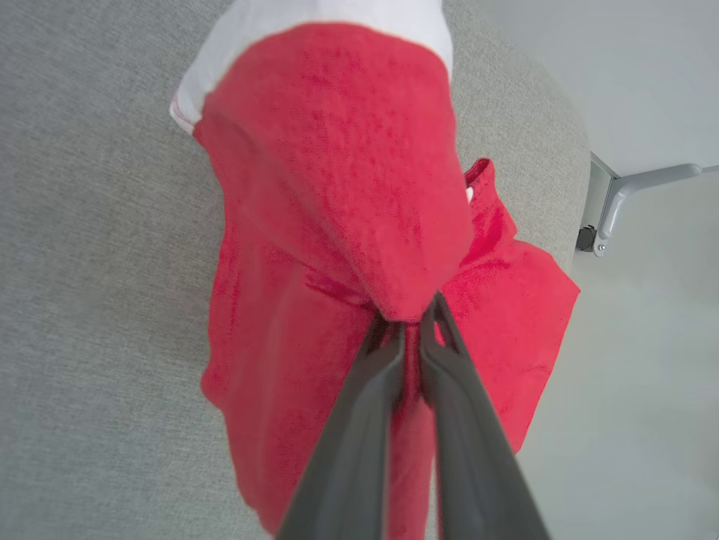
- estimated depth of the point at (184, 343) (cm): 21.9
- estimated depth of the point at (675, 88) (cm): 54.3
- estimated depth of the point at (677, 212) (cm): 109.3
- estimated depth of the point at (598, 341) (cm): 99.7
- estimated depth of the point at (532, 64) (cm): 33.8
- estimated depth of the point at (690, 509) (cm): 120.5
